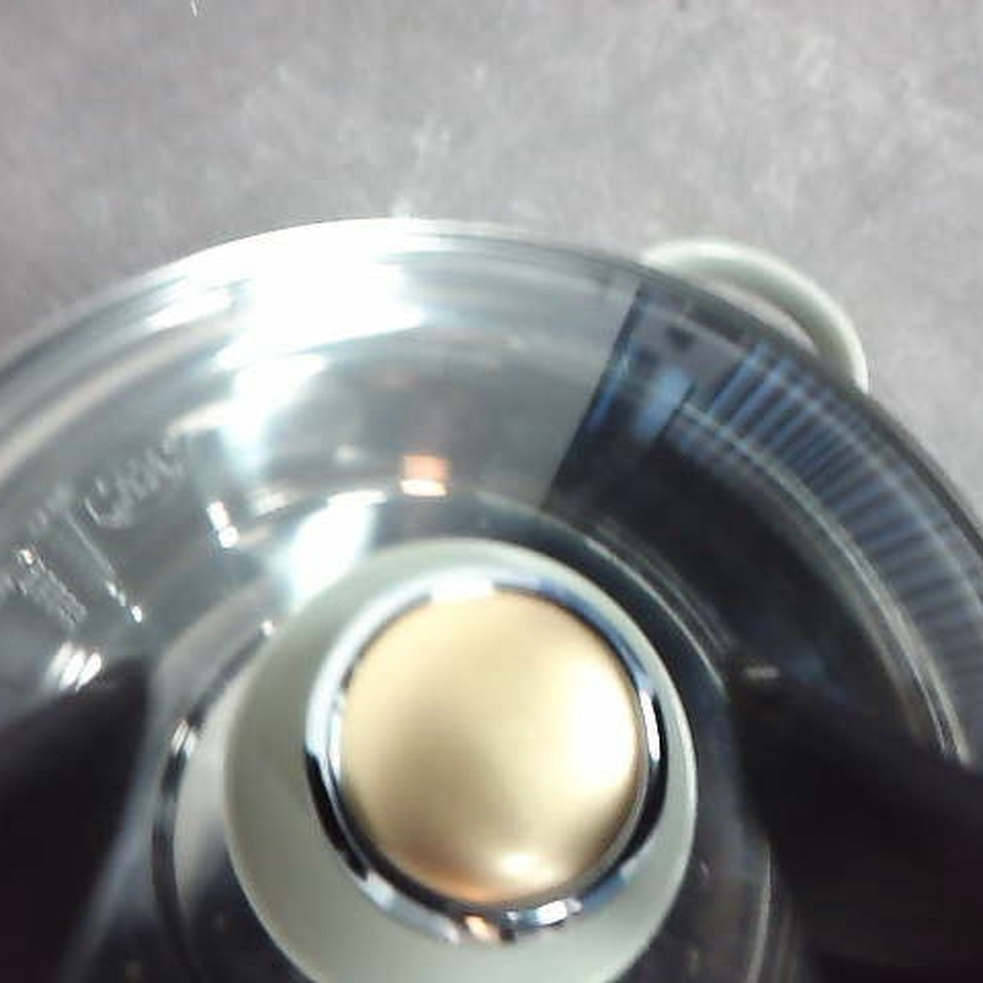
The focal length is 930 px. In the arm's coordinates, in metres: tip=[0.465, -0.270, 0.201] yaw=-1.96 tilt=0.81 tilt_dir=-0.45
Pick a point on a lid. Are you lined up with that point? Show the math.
Lid: pixel (199, 476)
Spot straight below the gripper: (434, 680)
Gap right in the image ~ -0.052 m
Gap up in the image ~ 0.067 m
Image right, in the arm's axes = (cos(yaw), sin(yaw)) = (cos(-1.96), sin(-1.96)) = (-0.379, -0.925)
Image up, in the arm's axes = (-sin(yaw), cos(yaw)) = (0.925, -0.379)
Move = gap right * image right + gap up * image up = -0.052 * (-0.379, -0.925) + 0.067 * (0.925, -0.379) = (0.082, 0.023) m
Target = tip + move = (0.465, -0.270) + (0.082, 0.023) = (0.547, -0.247) m
Length of the move = sqrt(0.082**2 + 0.023**2) = 0.085 m
Lined up (within 0.02 m)? 0.085 >= 0.02, so no
